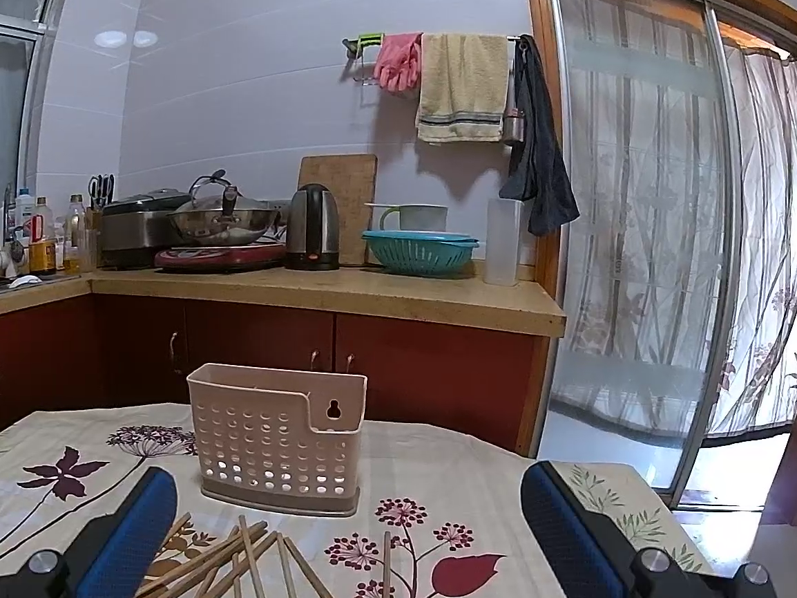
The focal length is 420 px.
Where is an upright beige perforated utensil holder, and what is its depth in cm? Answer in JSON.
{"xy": [277, 437], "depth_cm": 41.8}
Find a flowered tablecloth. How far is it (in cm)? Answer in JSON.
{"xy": [481, 509], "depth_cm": 45.1}
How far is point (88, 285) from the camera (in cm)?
98.6
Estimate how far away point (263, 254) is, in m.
1.082
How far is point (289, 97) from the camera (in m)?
1.253
